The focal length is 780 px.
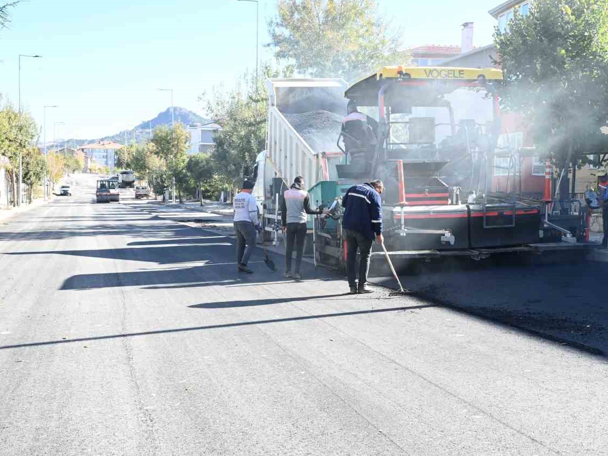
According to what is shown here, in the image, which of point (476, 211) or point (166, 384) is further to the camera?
point (476, 211)

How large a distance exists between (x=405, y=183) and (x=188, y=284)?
415cm

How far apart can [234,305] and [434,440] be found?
5.92 metres

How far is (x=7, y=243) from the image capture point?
2235 cm

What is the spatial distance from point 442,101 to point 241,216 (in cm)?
419

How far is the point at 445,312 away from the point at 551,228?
6002 mm

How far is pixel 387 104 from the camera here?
45.2 feet

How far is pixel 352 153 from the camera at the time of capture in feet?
47.9

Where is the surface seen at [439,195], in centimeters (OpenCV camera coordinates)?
(239, -57, 1383)

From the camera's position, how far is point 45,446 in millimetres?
4734

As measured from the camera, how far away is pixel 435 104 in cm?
1414

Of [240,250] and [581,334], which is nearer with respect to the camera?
[581,334]

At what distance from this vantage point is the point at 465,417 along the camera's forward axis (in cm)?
523

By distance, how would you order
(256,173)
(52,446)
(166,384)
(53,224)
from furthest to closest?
(53,224), (256,173), (166,384), (52,446)

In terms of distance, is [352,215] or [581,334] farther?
[352,215]

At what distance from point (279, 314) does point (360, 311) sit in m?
1.05

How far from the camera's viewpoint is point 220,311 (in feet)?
32.4

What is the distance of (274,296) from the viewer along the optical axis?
1129cm

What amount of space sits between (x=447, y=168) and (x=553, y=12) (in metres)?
9.99

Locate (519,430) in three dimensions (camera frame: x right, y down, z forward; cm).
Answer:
(137, 129, 493)

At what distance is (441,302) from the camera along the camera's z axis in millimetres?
10530

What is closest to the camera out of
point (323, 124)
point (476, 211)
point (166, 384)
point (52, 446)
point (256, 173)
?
point (52, 446)

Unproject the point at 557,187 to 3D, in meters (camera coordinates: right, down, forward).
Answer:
(5.07, -0.81, 15.63)
